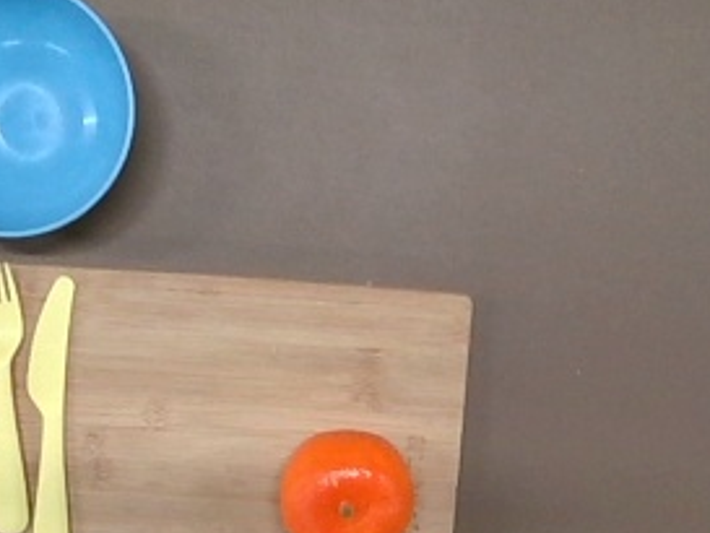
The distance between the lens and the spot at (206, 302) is 0.578 m.
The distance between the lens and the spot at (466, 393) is 0.595 m.
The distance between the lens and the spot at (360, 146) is 0.593 m.
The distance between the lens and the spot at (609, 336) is 0.599 m.
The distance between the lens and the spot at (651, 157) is 0.600 m.
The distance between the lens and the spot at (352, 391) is 0.581 m.
